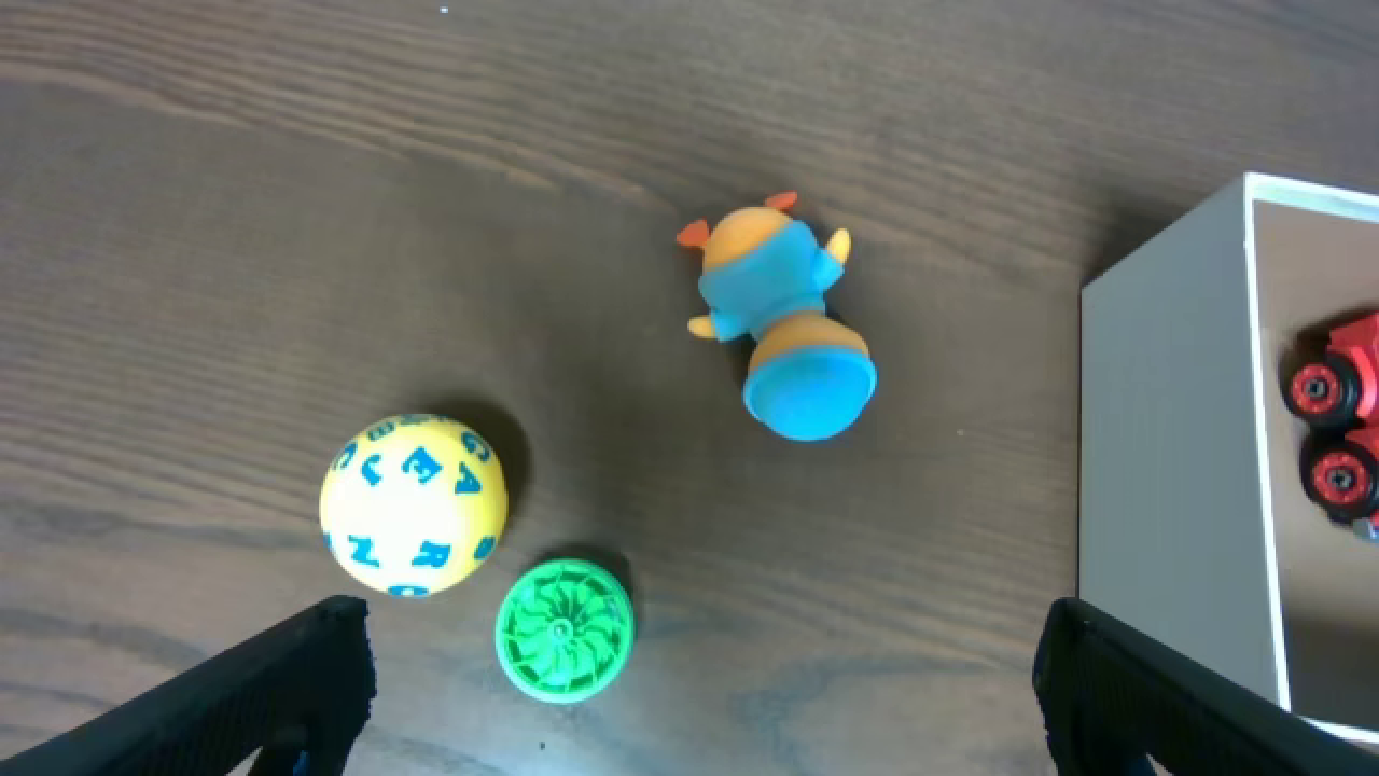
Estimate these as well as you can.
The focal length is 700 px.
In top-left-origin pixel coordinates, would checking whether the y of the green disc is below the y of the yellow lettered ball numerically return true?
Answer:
no
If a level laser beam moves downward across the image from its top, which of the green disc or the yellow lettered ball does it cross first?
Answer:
the yellow lettered ball
